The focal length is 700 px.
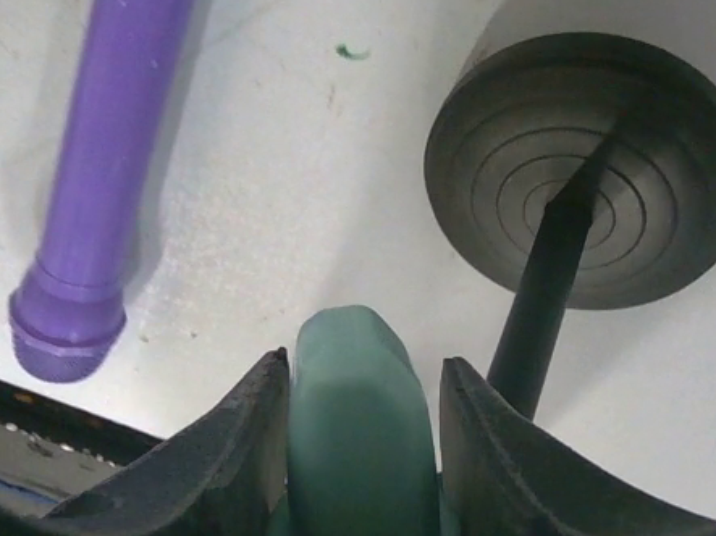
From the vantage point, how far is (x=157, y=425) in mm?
394

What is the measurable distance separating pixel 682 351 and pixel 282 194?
19.9cm

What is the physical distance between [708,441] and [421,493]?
30.5 cm

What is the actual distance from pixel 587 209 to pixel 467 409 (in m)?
0.153

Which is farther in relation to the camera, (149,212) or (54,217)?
(149,212)

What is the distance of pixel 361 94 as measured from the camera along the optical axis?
0.269 m

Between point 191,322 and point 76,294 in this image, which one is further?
point 191,322

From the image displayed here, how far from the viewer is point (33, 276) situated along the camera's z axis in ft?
0.960

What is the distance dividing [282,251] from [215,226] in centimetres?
3.1

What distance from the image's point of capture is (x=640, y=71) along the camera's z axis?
0.727 ft

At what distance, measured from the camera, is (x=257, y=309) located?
0.336 m

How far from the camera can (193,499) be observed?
74 millimetres

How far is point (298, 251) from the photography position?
314 millimetres

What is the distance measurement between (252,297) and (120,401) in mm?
114

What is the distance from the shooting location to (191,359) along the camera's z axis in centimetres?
36.0

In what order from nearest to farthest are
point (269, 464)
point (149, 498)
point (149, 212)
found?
point (149, 498) → point (269, 464) → point (149, 212)

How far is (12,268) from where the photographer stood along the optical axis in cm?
33.9

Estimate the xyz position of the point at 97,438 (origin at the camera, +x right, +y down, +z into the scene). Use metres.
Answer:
(-0.153, 0.100, 0.409)

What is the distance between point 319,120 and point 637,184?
122 millimetres

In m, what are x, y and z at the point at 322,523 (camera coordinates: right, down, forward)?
(-0.005, 0.039, 0.105)

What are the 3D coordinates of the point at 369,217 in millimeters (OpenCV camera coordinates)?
(5, -22, 300)

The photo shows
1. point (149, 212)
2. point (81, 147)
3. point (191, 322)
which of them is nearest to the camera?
point (81, 147)

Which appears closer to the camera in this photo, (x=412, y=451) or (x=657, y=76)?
(x=412, y=451)
